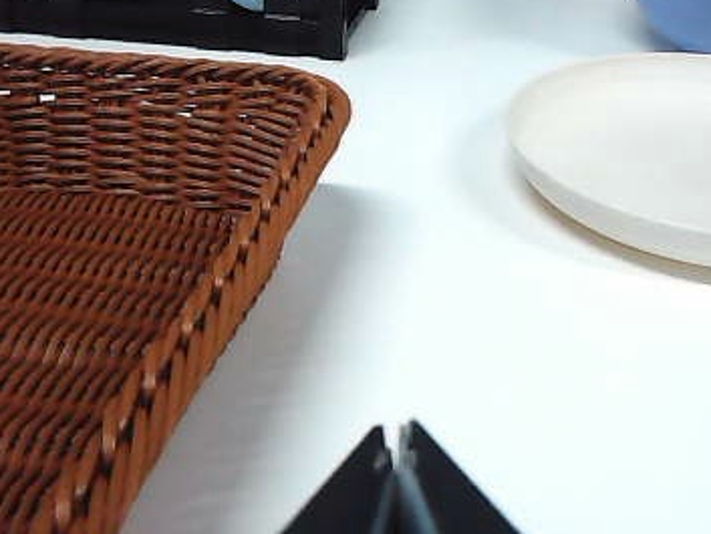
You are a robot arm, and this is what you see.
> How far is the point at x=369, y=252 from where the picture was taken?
Approximately 37.2 cm
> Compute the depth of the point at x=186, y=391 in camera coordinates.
Approximately 23.3 cm
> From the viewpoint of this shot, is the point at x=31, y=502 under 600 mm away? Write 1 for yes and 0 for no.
1
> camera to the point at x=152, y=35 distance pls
Approximately 58.3 cm
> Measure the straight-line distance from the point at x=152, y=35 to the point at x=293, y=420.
Approximately 36.9 cm
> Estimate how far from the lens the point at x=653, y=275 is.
Approximately 35.6 cm
